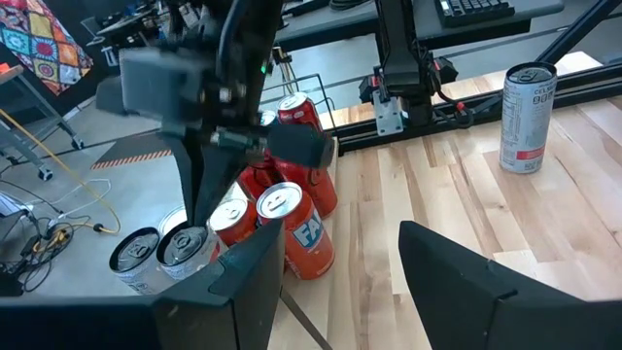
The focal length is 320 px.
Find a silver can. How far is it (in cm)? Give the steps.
Location: (190, 247)
Edge pixels: (162, 268), (211, 231)
Apparent span = √((211 - 162)² + (268 - 231)²) = 61 px
Physical span ≈ 5.4 cm
Distance = focal length · physical span / apparent span = 320 · 5.4 / 61 = 28.3 cm
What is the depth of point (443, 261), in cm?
7.5
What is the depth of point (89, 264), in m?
2.047
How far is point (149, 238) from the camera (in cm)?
32.2
